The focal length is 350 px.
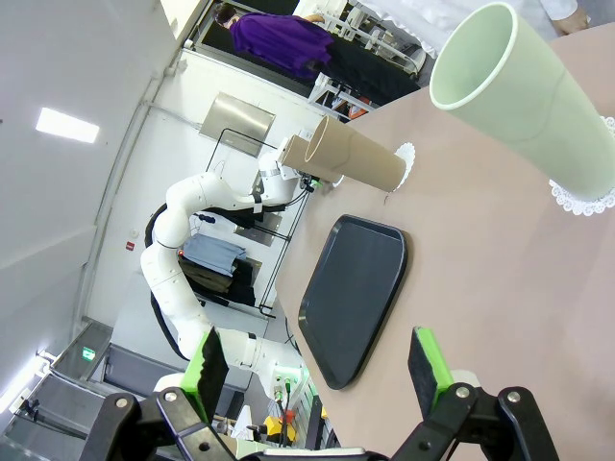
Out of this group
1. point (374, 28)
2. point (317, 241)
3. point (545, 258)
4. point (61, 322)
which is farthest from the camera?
point (61, 322)

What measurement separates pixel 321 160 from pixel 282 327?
11.325 ft

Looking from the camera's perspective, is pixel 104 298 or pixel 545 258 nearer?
pixel 545 258

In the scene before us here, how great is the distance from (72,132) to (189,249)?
76.55 inches

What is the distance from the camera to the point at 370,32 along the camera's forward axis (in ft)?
9.596

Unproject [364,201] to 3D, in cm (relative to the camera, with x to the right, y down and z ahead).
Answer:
(10.4, -7.8, 69.2)

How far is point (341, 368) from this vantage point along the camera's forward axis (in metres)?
0.519

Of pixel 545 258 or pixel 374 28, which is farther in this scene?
pixel 374 28

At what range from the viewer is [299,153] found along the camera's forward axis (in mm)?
902

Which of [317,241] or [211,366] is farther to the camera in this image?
[317,241]

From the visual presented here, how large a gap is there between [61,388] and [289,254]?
11.001 feet

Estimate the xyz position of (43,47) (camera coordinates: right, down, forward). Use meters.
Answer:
(-1.729, -1.239, 1.503)

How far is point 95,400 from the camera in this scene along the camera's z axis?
2835 millimetres

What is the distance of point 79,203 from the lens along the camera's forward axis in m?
2.979

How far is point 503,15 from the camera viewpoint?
6.69 inches

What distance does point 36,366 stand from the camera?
9.000 ft

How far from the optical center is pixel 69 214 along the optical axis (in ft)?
9.337

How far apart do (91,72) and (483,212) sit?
310.9cm

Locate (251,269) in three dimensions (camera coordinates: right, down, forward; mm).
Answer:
(-755, 361, 4248)

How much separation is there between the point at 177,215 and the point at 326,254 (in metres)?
0.465

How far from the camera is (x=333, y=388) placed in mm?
488

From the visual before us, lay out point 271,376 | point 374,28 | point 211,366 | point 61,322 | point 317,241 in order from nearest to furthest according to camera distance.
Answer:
1. point 211,366
2. point 317,241
3. point 271,376
4. point 374,28
5. point 61,322

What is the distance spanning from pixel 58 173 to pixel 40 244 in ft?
2.116
